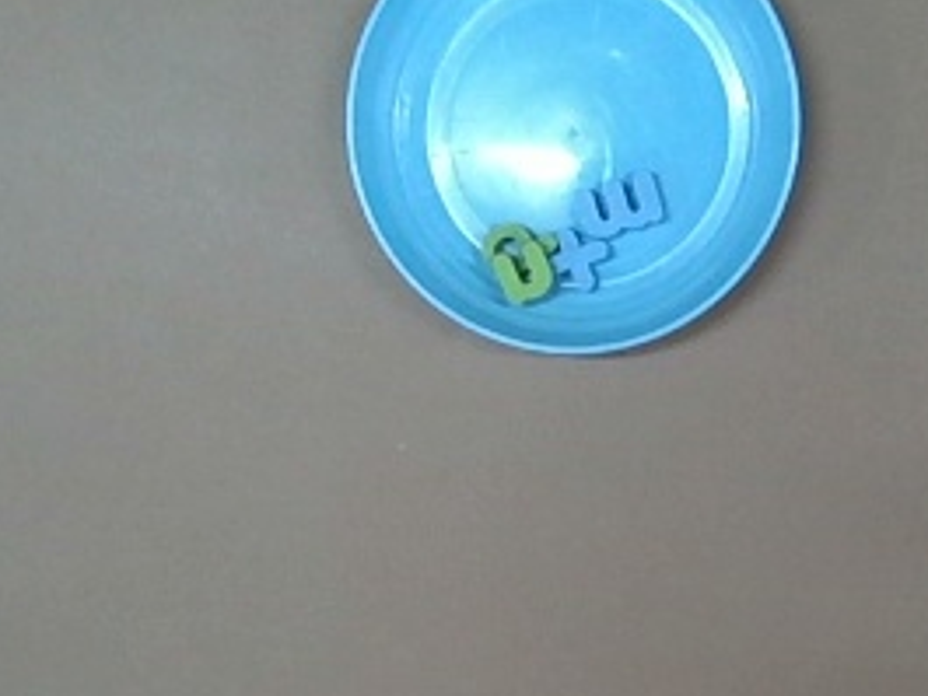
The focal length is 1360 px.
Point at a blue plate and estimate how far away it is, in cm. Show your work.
Position in the image: (569, 85)
Edge pixels: (348, 120), (800, 120)
Size in pixels = 800 - 348 = 452 px
Actual size ≈ 19.8 cm
Depth = focal length × actual size / size in pixels = 1360 × 19.8 / 452 = 59.6 cm
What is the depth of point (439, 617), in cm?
65.3
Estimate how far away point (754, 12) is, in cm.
58.1
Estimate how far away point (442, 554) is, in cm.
64.9
